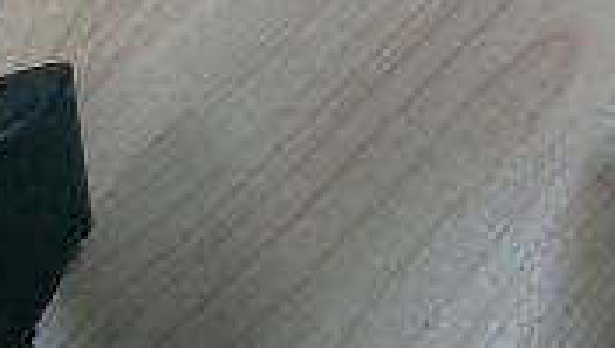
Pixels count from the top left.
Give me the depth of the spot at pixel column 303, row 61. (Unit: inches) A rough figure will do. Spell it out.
four inches
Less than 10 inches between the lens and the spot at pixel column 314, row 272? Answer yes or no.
yes
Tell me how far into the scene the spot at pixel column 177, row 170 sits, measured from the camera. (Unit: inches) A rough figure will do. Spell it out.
four inches
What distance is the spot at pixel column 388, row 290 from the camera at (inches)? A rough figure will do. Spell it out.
four inches
